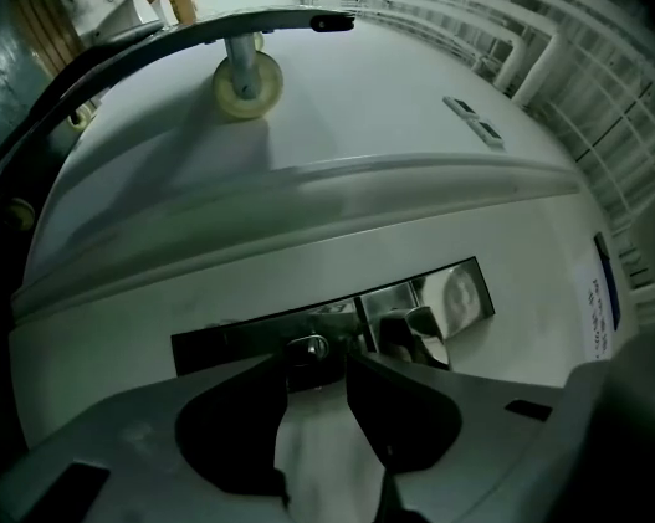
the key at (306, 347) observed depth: 13.7 cm
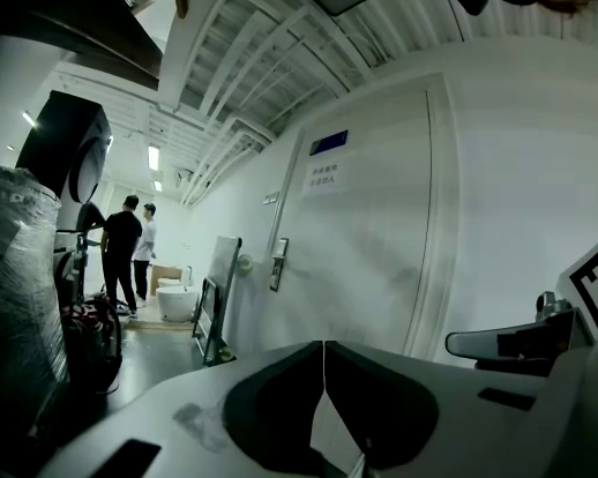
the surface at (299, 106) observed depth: 159.5 cm
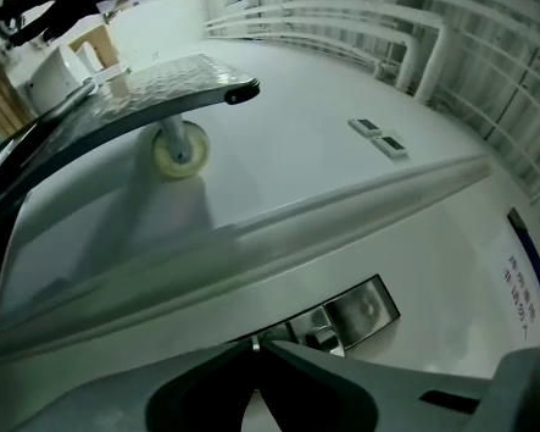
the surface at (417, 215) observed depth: 31.2 cm
